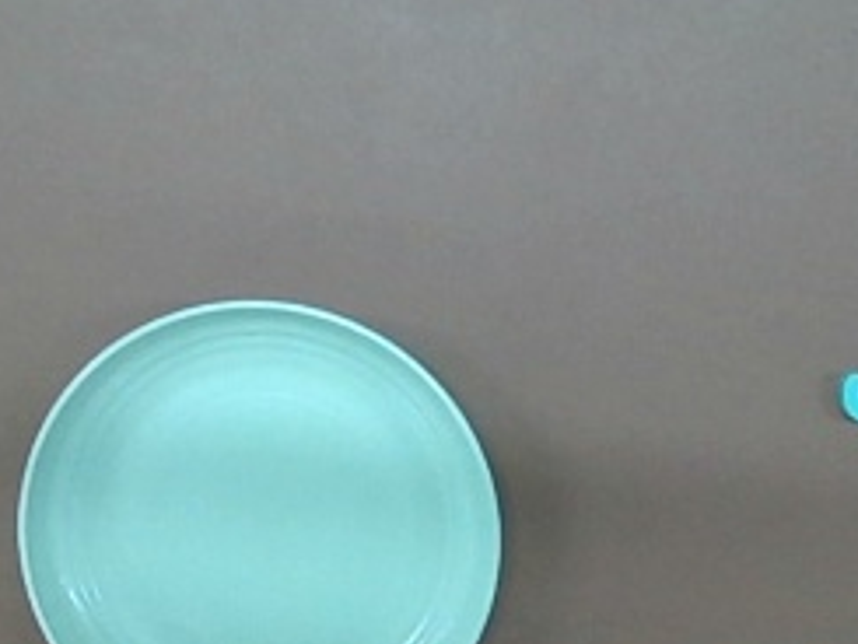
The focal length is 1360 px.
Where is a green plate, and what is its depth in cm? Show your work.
Location: (257, 498)
Edges: (19, 535), (499, 535)
Span in pixels = 499 − 19 = 480 px
Real span ≈ 19.7 cm
Depth = focal length × real span ÷ span in pixels = 1360 × 19.7 ÷ 480 = 55.8 cm
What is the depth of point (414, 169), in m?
0.54
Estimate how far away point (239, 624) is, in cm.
58.3
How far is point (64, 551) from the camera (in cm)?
57.0
